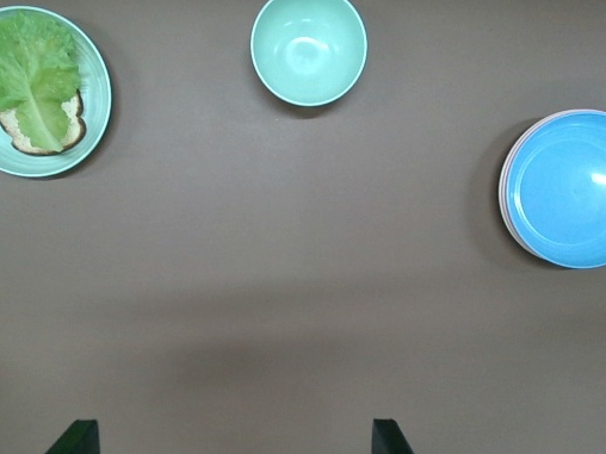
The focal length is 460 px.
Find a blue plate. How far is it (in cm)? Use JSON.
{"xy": [580, 188], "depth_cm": 60.3}
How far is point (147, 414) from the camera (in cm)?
63.9
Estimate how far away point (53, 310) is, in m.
0.616
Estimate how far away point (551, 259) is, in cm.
60.2
